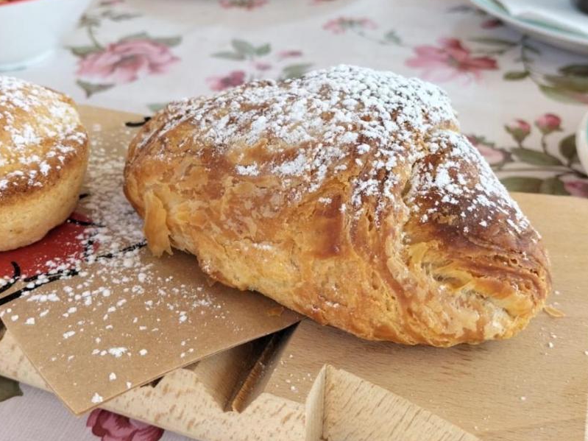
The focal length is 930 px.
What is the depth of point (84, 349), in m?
0.28
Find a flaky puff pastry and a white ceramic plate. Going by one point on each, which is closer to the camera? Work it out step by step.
Flaky puff pastry: at (344, 205), depth ≈ 28.4 cm
White ceramic plate: at (572, 37), depth ≈ 48.4 cm
Comparison: 28.4 < 48.4
Closer: flaky puff pastry
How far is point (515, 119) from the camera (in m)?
0.45
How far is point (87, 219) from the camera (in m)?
0.34
